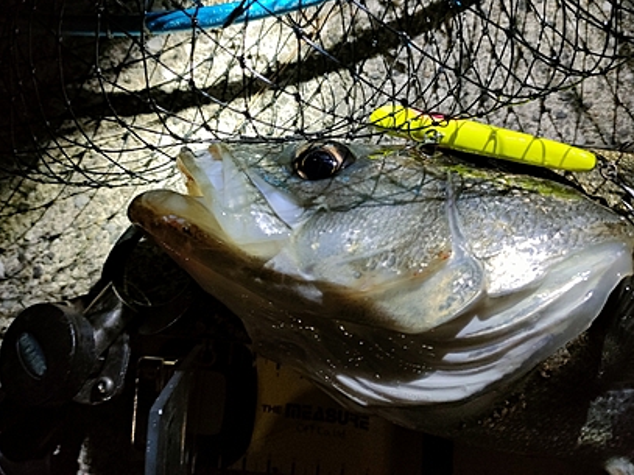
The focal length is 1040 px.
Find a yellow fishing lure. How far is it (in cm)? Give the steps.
Pixel: (482, 139)
Edges: (369, 116), (595, 164)
Span in the image = sqrt((595 - 369)^2 + (164 - 116)^2) = 231 px
True span ≈ 9.2 cm
Depth = focal length * true span / span in the image = 1040 * 9.2 / 231 = 41.4 cm
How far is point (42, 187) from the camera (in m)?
0.481
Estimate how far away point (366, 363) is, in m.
0.393
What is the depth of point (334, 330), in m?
0.391
